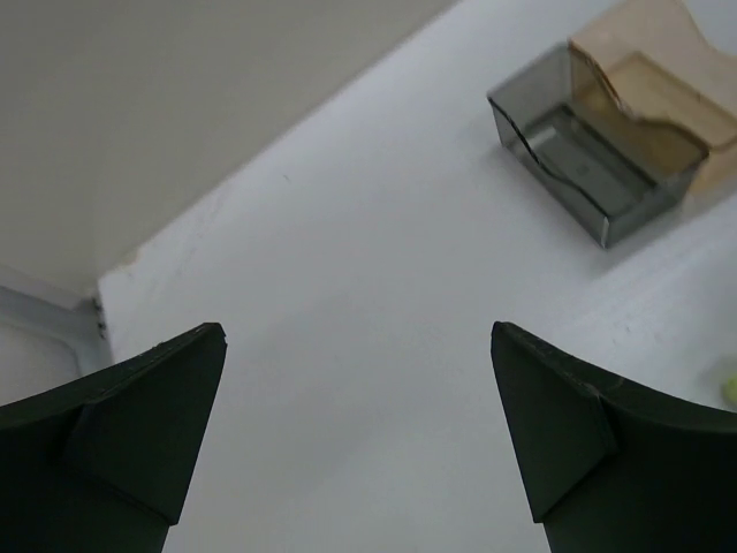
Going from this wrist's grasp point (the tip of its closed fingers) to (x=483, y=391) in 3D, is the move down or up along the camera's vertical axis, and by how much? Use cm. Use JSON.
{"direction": "down", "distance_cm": 7.1}

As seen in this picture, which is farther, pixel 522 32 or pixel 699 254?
pixel 522 32

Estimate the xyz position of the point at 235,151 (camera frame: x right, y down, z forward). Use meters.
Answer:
(-0.169, -0.163, 0.557)

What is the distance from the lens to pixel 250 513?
0.399 meters

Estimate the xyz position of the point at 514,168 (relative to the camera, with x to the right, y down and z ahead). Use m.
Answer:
(0.135, -0.109, 0.427)

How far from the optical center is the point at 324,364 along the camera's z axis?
1.397 feet

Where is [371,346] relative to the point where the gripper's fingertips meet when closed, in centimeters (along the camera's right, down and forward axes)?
(0.5, 4.2, 26.5)

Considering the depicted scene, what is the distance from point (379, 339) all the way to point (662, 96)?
0.334m

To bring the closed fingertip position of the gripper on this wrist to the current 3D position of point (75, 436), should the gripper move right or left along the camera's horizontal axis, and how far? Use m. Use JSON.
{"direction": "left", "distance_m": 0.045}

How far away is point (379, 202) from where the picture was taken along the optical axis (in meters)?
0.472

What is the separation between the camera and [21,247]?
0.523 meters

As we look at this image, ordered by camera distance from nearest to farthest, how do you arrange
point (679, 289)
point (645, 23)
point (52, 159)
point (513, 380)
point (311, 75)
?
point (513, 380), point (679, 289), point (645, 23), point (52, 159), point (311, 75)

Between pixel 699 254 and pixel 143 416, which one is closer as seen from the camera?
pixel 143 416

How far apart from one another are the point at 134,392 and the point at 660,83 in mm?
482

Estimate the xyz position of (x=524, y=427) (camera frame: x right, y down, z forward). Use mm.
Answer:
(41, 38, 119)

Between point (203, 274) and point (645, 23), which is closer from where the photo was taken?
point (645, 23)

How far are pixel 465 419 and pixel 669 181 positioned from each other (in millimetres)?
228

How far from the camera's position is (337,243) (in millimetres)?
472

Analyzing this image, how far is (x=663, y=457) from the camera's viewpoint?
6.2 centimetres

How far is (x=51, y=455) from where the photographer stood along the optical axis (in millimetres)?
71

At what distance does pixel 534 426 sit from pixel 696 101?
40.9 cm

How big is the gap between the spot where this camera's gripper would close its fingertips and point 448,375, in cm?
24.7

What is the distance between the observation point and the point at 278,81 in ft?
1.685

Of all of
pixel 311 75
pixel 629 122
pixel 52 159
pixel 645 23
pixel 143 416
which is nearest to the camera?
pixel 143 416

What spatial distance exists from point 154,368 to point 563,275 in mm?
342

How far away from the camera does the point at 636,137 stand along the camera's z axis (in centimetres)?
37.1

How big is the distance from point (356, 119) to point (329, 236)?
154 mm
